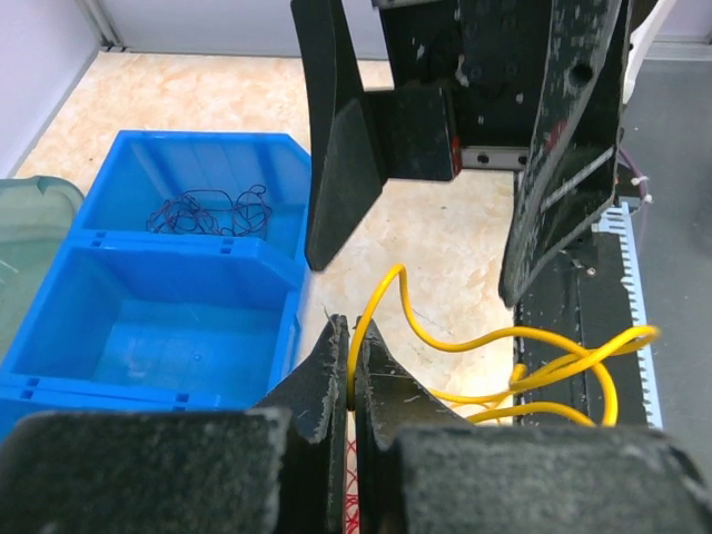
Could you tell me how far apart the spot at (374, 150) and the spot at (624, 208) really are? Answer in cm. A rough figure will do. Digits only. 46
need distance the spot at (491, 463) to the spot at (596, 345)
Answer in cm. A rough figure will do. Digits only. 52
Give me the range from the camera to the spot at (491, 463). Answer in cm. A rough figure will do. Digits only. 3
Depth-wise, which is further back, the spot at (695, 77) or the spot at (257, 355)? spot at (695, 77)
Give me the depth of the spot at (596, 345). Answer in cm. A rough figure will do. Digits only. 49
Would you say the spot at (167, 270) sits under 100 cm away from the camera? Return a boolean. true
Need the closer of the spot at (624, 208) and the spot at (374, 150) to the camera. spot at (374, 150)
